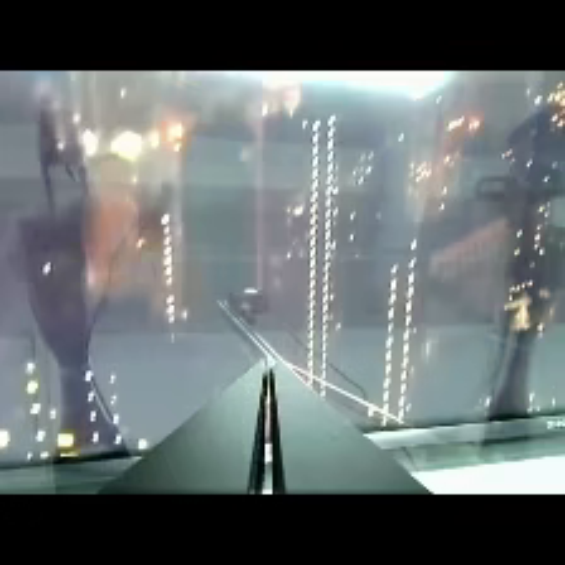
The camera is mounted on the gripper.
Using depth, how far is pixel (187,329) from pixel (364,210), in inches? About 4.9 inches.
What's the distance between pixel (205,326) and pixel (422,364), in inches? The distance is about 5.8 inches.
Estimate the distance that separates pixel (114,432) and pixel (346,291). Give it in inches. Just about 6.2 inches.
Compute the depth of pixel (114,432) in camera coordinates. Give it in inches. About 13.6 inches from the camera.
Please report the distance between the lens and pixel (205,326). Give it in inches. About 13.6 inches.
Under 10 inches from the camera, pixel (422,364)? No.
